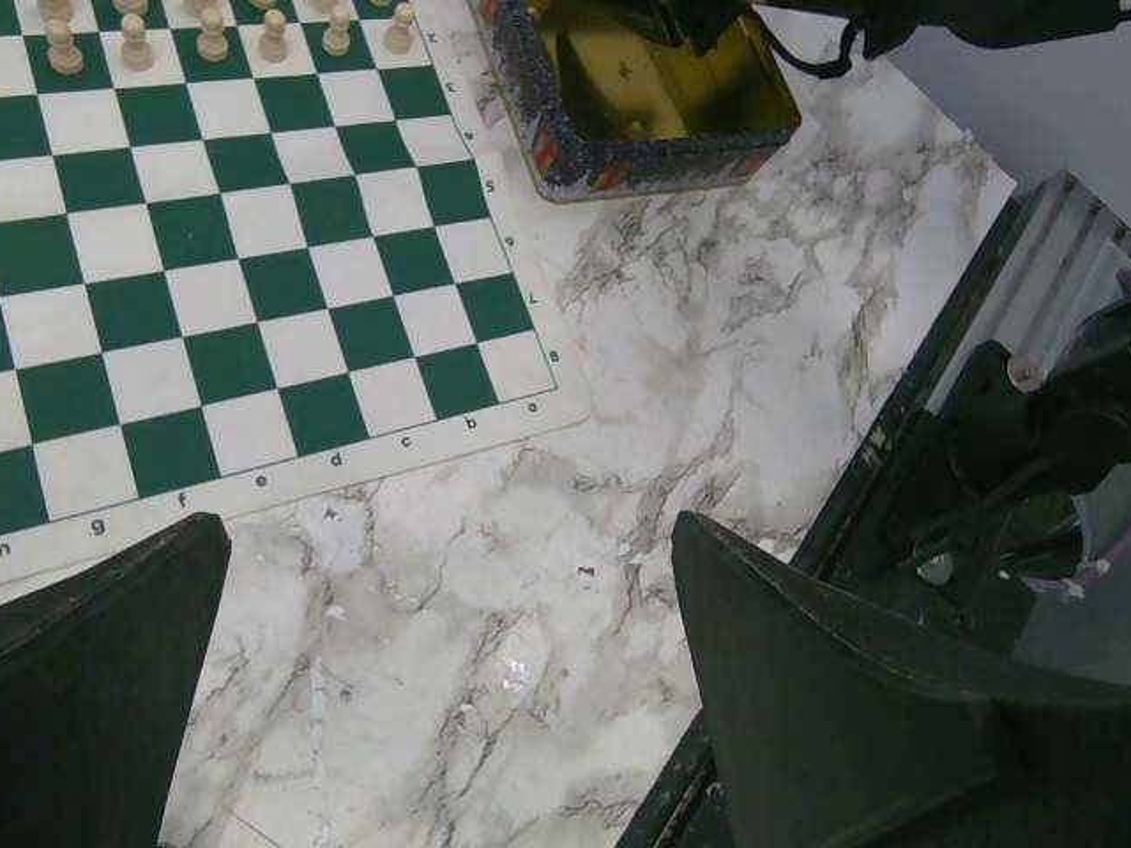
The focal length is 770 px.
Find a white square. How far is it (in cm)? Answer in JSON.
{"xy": [151, 380], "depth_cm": 36.5}
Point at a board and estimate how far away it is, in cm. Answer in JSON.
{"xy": [198, 292], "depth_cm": 38.5}
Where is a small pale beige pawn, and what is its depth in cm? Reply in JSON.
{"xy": [209, 43], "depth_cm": 42.5}
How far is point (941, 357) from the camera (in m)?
0.54
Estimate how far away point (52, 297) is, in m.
0.36
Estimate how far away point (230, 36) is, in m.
0.44
